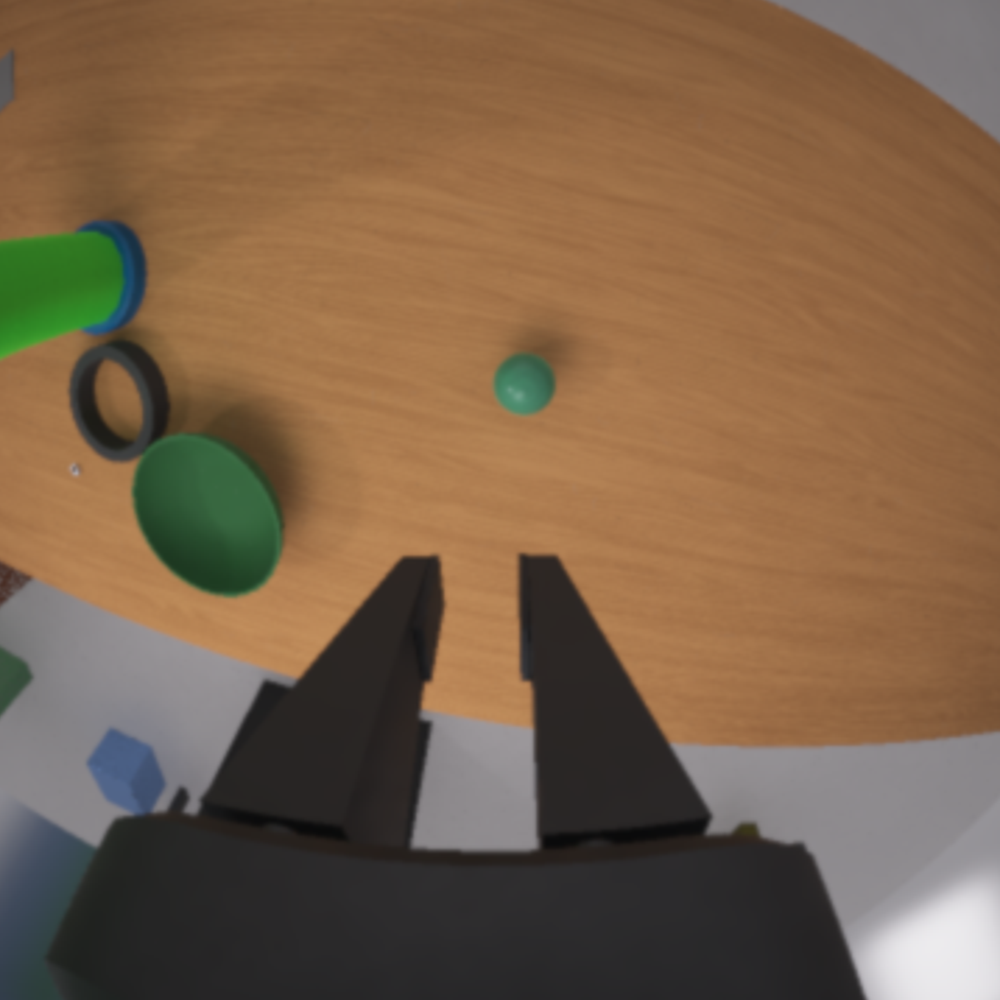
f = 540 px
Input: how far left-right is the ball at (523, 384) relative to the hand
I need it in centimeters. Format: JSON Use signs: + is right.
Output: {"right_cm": 1.5}
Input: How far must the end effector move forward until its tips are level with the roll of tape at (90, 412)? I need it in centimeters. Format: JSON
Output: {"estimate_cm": 23.6}
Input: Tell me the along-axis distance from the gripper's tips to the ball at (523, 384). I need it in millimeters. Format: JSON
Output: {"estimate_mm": 199}
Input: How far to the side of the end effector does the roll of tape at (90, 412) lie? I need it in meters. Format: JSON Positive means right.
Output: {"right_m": -0.348}
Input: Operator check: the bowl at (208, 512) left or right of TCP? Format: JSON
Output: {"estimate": "left"}
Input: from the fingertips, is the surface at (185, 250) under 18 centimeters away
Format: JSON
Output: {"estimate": false}
